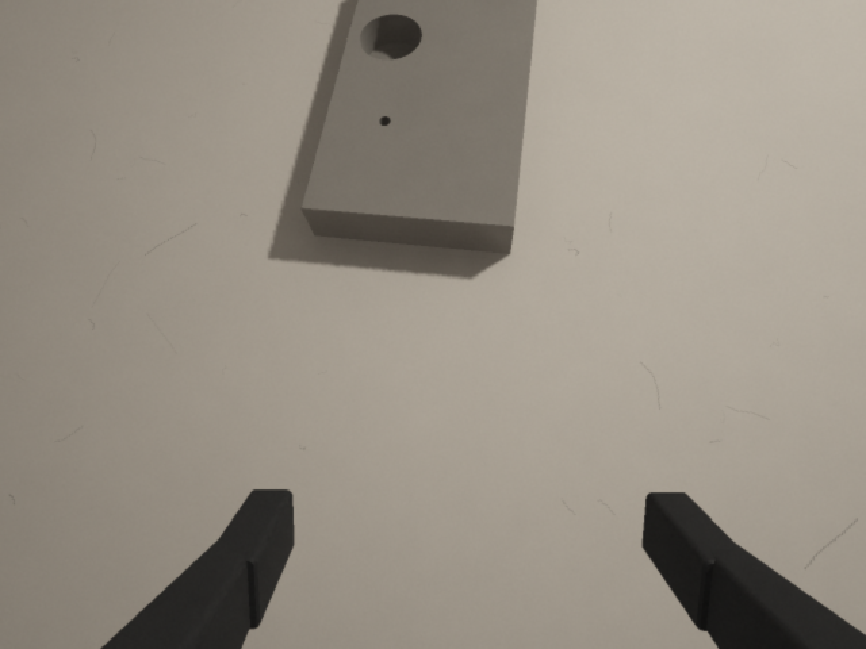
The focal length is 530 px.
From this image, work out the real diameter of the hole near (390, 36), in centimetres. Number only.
4

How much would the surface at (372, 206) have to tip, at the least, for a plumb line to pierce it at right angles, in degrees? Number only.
0

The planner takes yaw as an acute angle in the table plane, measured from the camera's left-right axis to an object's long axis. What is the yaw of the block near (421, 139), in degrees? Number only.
82

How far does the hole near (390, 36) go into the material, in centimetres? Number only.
2

